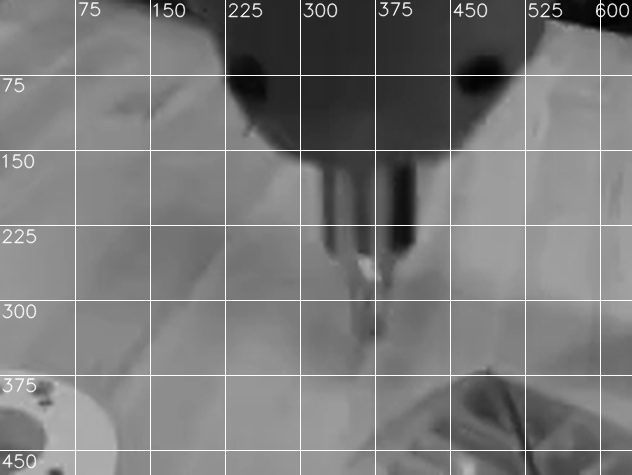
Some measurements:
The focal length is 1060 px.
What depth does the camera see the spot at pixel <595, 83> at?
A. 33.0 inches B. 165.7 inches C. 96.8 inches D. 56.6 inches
A. 33.0 inches
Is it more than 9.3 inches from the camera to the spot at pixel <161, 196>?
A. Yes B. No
A. Yes
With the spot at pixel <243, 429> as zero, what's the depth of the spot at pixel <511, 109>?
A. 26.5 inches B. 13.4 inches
B. 13.4 inches
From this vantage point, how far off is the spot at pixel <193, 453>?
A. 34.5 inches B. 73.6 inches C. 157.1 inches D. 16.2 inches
D. 16.2 inches
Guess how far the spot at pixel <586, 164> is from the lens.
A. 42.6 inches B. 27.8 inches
B. 27.8 inches
